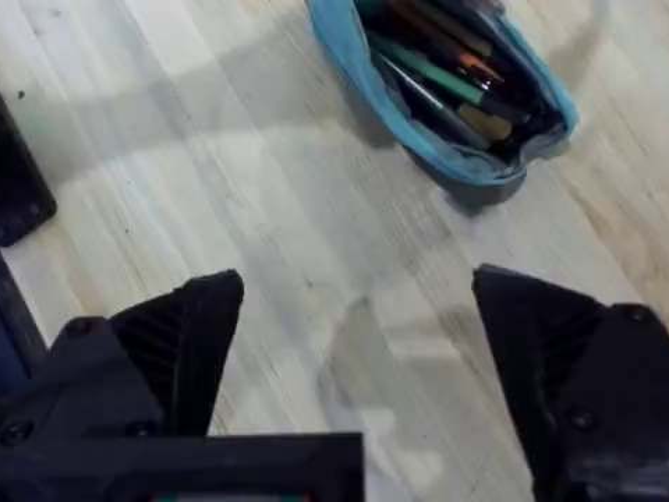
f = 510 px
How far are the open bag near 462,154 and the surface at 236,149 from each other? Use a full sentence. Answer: The real-world distance between the open bag near 462,154 and the surface at 236,149 is approximately 199 mm.
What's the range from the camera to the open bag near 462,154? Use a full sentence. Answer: Looking through the camera, the open bag near 462,154 is about 344 mm away.
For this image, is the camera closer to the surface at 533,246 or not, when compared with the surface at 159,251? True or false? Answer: True.
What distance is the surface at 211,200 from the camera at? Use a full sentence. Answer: The photo places the surface at 211,200 at a depth of 446 mm.
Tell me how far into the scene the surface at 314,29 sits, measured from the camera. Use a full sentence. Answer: Measured from the camera, the surface at 314,29 is 422 mm away.
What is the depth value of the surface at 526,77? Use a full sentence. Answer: From where the picture was taken, the surface at 526,77 is about 347 mm away.
